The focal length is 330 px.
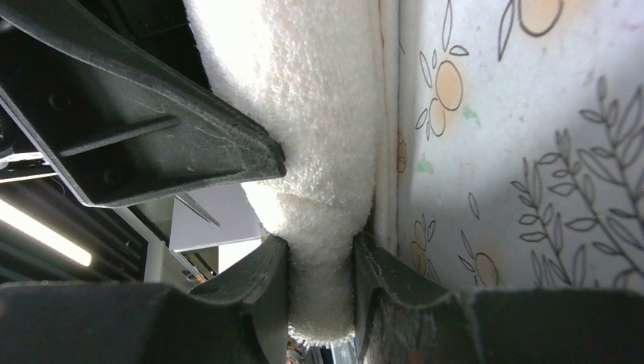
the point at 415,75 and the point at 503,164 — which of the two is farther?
the point at 415,75

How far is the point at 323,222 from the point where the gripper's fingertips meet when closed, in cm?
3.7

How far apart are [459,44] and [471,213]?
3.7 cm

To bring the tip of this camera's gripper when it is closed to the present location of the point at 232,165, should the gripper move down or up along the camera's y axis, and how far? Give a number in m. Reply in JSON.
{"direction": "up", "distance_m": 0.024}

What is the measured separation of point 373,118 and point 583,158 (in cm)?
6.7

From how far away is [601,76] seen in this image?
41 millimetres

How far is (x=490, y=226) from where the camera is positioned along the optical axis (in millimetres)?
69

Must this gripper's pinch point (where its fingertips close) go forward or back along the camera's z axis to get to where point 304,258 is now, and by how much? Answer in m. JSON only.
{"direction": "back", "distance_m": 0.031}

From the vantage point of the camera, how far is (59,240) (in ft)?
11.48

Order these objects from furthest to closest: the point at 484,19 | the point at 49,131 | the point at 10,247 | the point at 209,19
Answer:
1. the point at 10,247
2. the point at 49,131
3. the point at 209,19
4. the point at 484,19

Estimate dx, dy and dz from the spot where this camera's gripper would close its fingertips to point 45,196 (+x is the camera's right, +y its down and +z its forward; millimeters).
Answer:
(-2947, 86, 3280)

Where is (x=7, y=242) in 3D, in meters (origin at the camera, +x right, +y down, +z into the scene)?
(-3.015, 0.533, 3.102)

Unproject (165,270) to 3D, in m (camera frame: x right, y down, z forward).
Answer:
(-2.290, 1.206, 4.688)

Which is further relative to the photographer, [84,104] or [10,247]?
[10,247]

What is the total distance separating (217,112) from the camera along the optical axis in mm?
93

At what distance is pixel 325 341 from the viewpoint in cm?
13.2

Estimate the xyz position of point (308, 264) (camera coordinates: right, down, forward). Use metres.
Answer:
(-0.006, 0.028, 0.120)

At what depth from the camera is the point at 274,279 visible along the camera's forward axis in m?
0.08

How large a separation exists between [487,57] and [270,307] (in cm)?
6.5

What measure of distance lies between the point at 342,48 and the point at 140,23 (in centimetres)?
9.3

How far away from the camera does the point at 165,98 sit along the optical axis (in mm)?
97

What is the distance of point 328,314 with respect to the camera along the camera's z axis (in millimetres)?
130

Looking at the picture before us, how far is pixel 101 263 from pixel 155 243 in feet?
2.70

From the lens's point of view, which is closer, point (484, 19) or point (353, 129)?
point (484, 19)

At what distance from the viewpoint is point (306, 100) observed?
9.4 cm

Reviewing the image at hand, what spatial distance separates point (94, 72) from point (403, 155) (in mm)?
103

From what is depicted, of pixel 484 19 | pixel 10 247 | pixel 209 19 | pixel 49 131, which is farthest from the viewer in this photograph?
pixel 10 247
